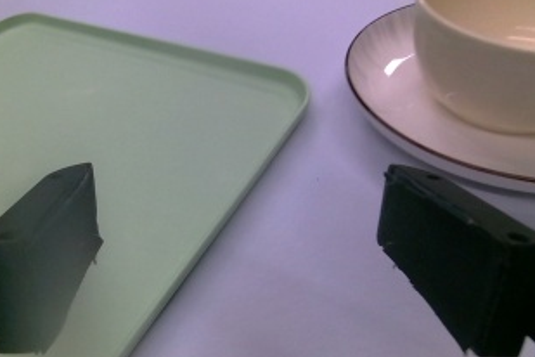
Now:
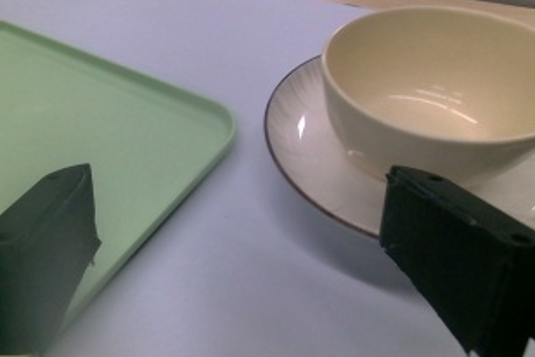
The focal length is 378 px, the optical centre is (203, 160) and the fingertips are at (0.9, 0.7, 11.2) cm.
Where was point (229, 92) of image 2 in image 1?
[291, 62]
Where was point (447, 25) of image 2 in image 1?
out of view
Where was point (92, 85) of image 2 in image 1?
[141, 66]
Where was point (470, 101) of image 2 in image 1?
out of view
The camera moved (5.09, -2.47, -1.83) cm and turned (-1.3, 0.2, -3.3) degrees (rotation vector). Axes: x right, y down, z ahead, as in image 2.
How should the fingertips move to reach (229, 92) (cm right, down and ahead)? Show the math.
Same point in image 1: (291, 62)
Lens distortion: small
Without the rotation = (291, 62) rotated by (1.3, -0.2, 3.3) degrees = (296, 58)
Parallax in x = 296 - 229 = 67 px
Pixels from centre = 296 - 203 = 93 px
Depth = (focal length × move right - pixels from centre × move ahead) / parallax = (378 × 5.09 - 93 × (-1.83)) / 67 = (1924.02 - (-170.19)) / 67 = 2094.21 / 67 = 31.3 cm
Right of the camera = (x - centre x) × depth / focal length = (229 - 203) × 31.3 / 378 = 2.2 cm
Down from the camera = (y - centre y) × depth / focal length = (92 - 160) × 31.3 / 378 = -5.6 cm
Offset = (right, down, depth) - fingertips = (2.2, -5.6, 31.3) - (0.9, 0.7, 11.2) = (1.3, -6.3, 20.1) cm
Between the fingers? no
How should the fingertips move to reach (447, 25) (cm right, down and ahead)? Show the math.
Same point in image 1: out of view, so can't triangulate
Estimated depth ≈ 22.9 cm
Right of the camera ≈ 15.0 cm
Down from the camera ≈ -8.3 cm
Offset = (right, down, depth) - fingertips = (15.0, -8.3, 22.9) - (0.9, 0.7, 11.2) = (14.1, -9.0, 11.7) cm
Between the fingers? no
